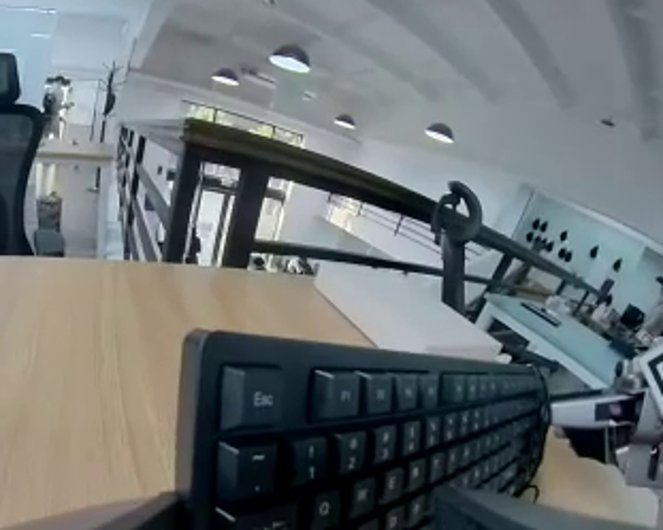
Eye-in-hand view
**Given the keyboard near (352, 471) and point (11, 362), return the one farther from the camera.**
point (11, 362)

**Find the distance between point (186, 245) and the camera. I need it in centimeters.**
66.7cm

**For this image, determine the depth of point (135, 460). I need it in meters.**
0.186m

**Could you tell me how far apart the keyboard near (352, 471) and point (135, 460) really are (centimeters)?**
19.9cm

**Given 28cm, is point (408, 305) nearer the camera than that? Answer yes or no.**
no

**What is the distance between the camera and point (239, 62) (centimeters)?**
588.9cm

